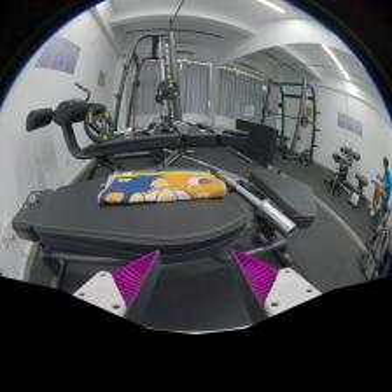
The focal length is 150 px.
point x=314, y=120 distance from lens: 121.3 inches
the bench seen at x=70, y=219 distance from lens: 11.4 inches
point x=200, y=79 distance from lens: 153.2 inches
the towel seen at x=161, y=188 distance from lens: 16.9 inches
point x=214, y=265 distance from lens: 33.4 inches
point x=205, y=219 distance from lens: 13.9 inches
